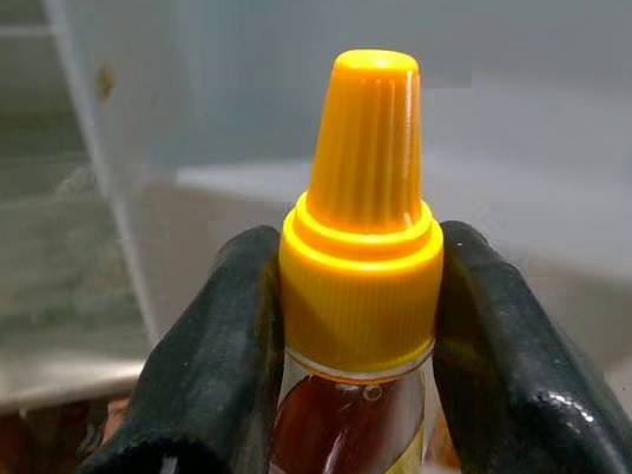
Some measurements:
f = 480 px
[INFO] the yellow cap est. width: 2.2 centimetres
